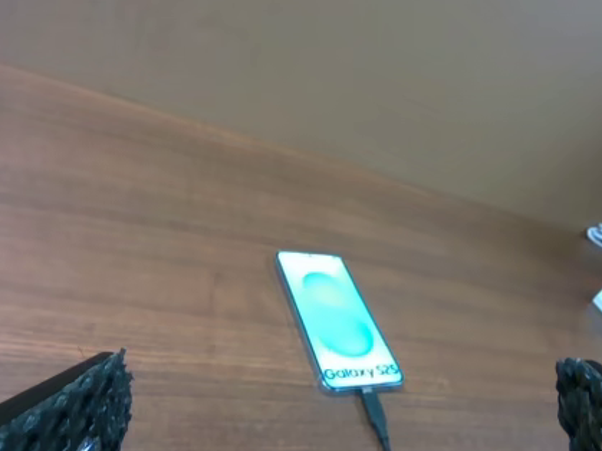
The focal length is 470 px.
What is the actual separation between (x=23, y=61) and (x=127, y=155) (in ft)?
0.59

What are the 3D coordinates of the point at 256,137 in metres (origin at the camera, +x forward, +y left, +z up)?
(0.623, 0.057, 0.117)

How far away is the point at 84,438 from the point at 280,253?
0.34 metres

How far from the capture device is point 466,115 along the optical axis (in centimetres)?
65.0

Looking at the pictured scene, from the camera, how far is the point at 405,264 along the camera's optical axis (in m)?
0.50

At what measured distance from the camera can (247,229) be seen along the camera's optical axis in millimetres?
446

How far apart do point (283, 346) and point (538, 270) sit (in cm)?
44.6

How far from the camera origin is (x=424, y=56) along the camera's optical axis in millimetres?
591

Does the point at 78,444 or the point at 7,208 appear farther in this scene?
the point at 7,208

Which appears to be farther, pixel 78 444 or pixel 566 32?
pixel 566 32

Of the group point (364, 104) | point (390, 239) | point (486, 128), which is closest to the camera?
point (390, 239)

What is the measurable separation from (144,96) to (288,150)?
7.31 inches

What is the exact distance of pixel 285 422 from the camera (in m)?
0.29

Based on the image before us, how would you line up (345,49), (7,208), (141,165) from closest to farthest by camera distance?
1. (7,208)
2. (141,165)
3. (345,49)

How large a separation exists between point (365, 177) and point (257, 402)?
41.7 centimetres

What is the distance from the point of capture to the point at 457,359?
40.1 cm

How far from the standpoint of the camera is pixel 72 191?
1.310 feet

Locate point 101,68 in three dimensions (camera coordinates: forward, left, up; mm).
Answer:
(547, 223, 177)

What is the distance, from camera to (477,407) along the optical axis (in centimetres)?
36.3

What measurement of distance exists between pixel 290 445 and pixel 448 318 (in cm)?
23.0

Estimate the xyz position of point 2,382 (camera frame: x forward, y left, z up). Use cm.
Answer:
(25.6, 15.1, -8.0)

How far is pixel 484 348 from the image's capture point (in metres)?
0.43

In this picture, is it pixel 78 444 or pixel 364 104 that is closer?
pixel 78 444
